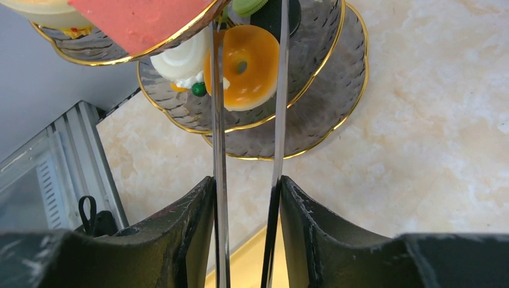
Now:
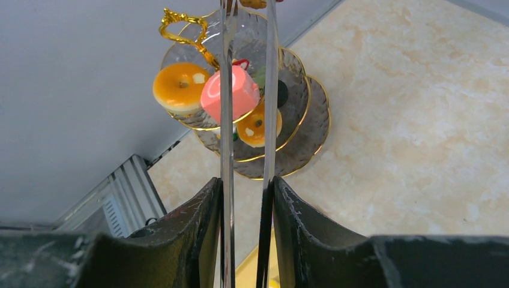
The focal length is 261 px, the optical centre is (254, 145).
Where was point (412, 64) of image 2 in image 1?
out of view
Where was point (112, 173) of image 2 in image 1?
[52, 123]
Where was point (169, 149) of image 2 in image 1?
[128, 98]
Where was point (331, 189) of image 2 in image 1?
[351, 185]
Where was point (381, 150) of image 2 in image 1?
[440, 133]
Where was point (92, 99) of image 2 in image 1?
out of view
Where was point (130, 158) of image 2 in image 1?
[76, 106]
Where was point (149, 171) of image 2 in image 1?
[98, 126]
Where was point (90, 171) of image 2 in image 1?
[16, 119]
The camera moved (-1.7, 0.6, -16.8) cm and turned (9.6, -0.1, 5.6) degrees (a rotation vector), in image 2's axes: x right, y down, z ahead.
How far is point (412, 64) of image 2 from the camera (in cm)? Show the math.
In image 1: out of view, so can't triangulate
Estimated depth ≈ 48.0 cm
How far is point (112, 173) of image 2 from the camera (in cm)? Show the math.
In image 1: (52, 123)
Lens distortion: small
With the camera's turn undone = (52, 123) rotated by (-9.6, 0.1, -5.6) degrees = (52, 187)
Parallax in x = 52 - 112 = -60 px
Pixels from centre = 52 - 254 = -202 px
Depth = (focal length · move right - pixels from centre · move ahead) / parallax = (261 · (-1.7) - (-202) · (-16.8)) / (-60) = (-443.7 - 3393.6) / (-60) = -3837.3 / (-60) = 64.0 cm
